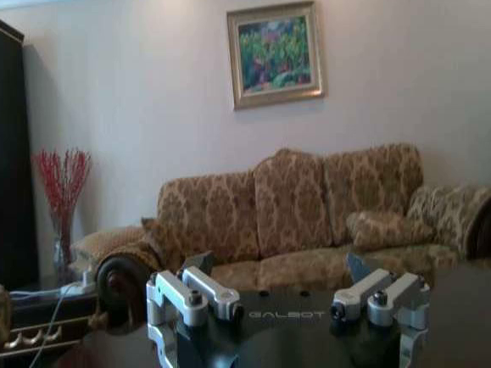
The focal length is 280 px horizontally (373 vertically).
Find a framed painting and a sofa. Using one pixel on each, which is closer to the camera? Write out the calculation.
Framed painting: at (276, 52), depth ≈ 240.3 cm
Sofa: at (329, 206), depth ≈ 201.6 cm
Compare the depths: 201.6 < 240.3
Answer: sofa
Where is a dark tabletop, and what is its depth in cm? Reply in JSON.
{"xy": [473, 301], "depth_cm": 76.8}
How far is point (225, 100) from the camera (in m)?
2.38
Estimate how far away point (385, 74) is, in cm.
235.9
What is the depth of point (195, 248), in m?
1.97
